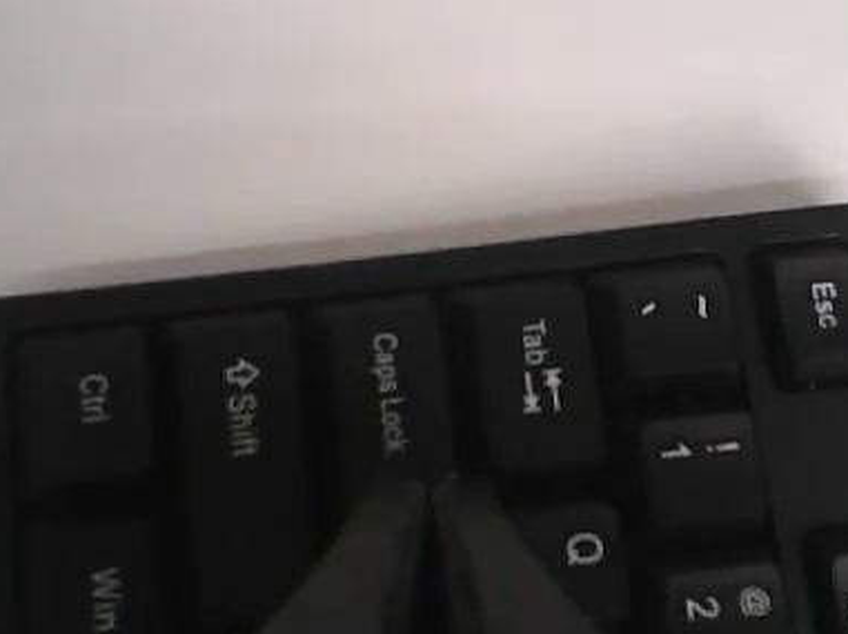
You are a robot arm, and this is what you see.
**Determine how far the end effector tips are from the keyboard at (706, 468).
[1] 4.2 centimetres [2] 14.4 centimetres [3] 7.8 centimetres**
[1]

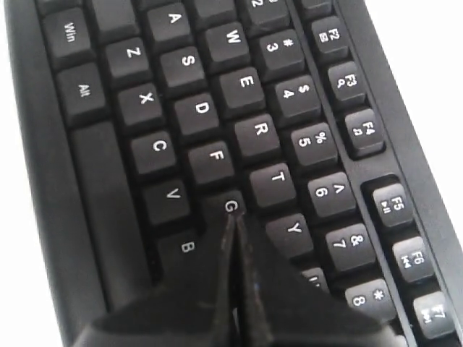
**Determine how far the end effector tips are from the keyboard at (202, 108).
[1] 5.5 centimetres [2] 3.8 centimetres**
[1]

